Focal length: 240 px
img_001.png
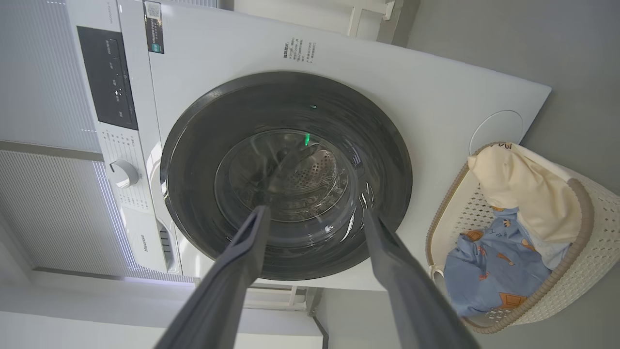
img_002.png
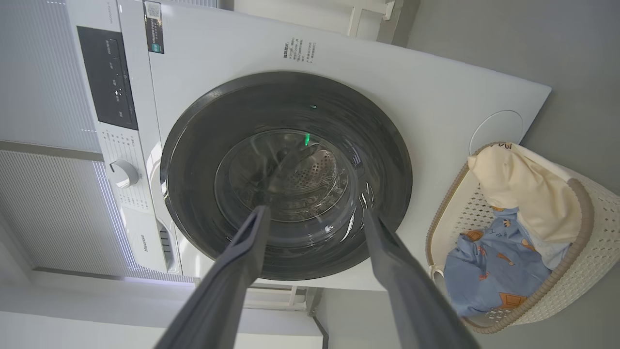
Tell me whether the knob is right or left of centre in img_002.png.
left

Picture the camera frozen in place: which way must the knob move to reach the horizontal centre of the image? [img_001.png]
right

